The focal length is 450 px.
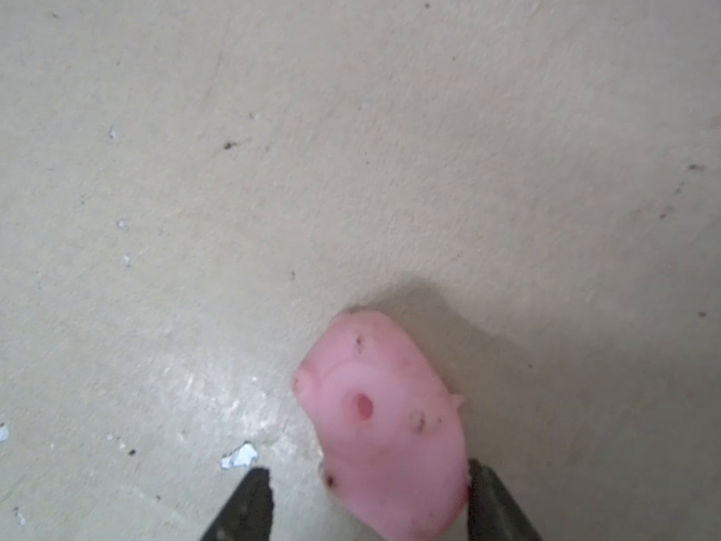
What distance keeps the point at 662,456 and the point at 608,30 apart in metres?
0.10

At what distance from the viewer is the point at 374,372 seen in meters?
0.10

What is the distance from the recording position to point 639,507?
0.365ft

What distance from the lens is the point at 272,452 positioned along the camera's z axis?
0.13 metres

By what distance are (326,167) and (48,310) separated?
0.10m

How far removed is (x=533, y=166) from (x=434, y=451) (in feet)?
0.23

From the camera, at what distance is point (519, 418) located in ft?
0.38

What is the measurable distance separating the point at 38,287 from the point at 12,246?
0.051 feet

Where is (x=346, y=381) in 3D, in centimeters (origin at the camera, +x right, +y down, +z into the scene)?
(-0.3, 2.2, 9.9)

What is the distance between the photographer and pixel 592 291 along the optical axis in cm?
11.3

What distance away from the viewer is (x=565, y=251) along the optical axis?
0.373 feet

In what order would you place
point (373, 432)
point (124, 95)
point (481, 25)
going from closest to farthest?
point (373, 432) < point (481, 25) < point (124, 95)

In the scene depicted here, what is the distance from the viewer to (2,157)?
146mm

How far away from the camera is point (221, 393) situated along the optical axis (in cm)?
13.1

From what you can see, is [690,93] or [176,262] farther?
[176,262]

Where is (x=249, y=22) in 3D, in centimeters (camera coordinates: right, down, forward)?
(-3.2, -6.8, 13.0)

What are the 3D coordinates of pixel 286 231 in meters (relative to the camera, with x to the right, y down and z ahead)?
(-0.021, -0.010, 0.128)

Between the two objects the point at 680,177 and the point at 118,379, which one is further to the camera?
the point at 118,379

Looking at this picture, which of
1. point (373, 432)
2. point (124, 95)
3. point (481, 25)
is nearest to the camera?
point (373, 432)

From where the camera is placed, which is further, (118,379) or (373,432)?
(118,379)

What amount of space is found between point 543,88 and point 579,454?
0.284ft

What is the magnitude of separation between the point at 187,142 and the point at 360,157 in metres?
0.05

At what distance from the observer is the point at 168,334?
13.5 cm
